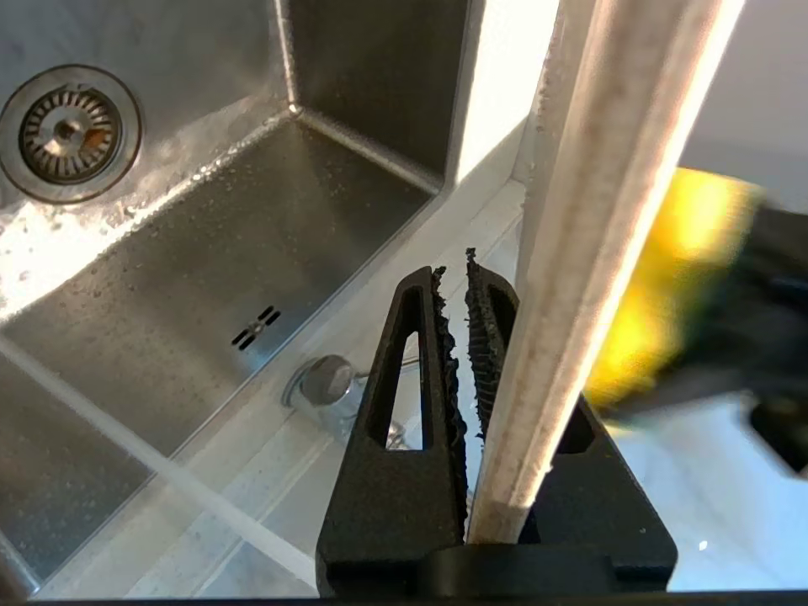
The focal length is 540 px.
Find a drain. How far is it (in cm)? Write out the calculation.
Pixel: (68, 131)
Edges: (1, 164), (136, 104)
Span in the image = √((136 - 1)² + (164 - 104)²) = 148 px
Physical span ≈ 11.4 cm
Depth = focal length × physical span / span in the image = 540 × 11.4 / 148 = 41.6 cm
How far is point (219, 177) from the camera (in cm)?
56.4
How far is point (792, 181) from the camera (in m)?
0.55
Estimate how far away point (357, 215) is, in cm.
56.4
